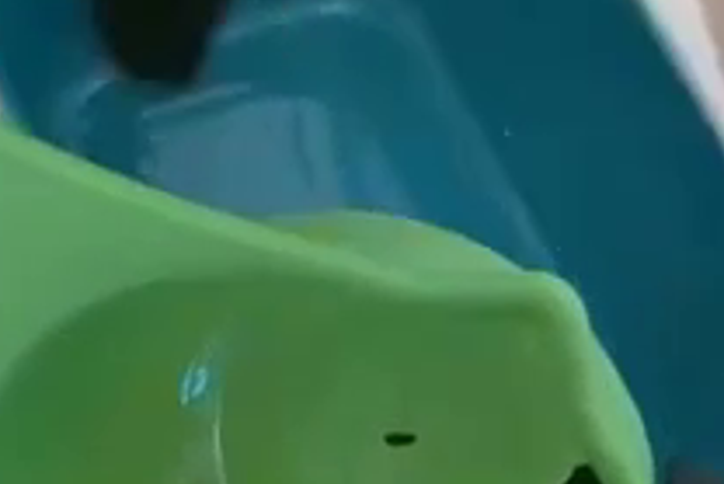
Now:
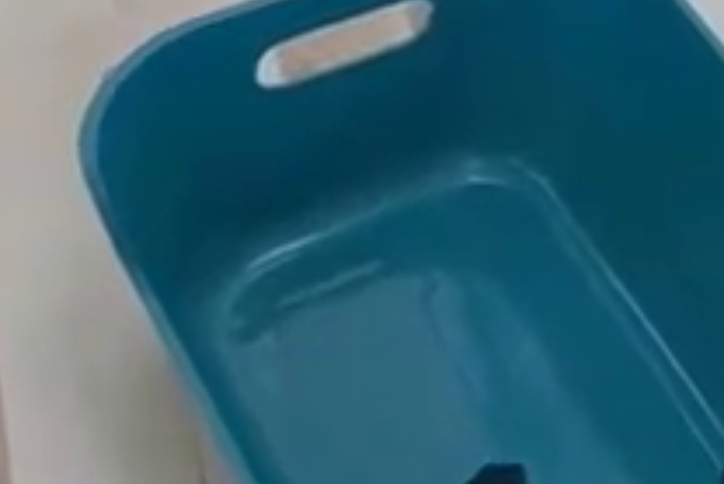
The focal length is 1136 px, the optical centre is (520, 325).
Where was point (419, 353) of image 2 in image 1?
[270, 175]
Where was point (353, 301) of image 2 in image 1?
[208, 117]
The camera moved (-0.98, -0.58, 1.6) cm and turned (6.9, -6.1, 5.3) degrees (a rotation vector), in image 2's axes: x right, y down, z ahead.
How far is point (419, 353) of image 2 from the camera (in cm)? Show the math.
Same point in image 1: (270, 175)
Lens distortion: small
With the camera's turn undone = (270, 175) rotated by (-6.9, 6.1, -5.3) degrees = (390, 332)
Disparity in x = 390 - 419 = -29 px
Pixels from centre = 390 - 520 = -130 px
Depth = (focal length * move right - pixels from centre * move ahead) / disparity = (1136 * (-0.98) - (-130) * 1.6) / (-29) = (-1113.28 - (-208)) / (-29) = -905.28 / (-29) = 31.2 cm
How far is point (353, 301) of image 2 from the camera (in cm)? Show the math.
Same point in image 1: (208, 117)
Lens distortion: small
With the camera's turn undone = (208, 117) rotated by (-6.9, 6.1, -5.3) degrees = (327, 282)
Disparity in x = 327 - 353 = -26 px
Pixels from centre = 327 - 520 = -193 px
Depth = (focal length * move right - pixels from centre * move ahead) / disparity = (1136 * (-0.98) - (-193) * 1.6) / (-26) = (-1113.28 - (-308.8)) / (-26) = -804.48 / (-26) = 30.9 cm
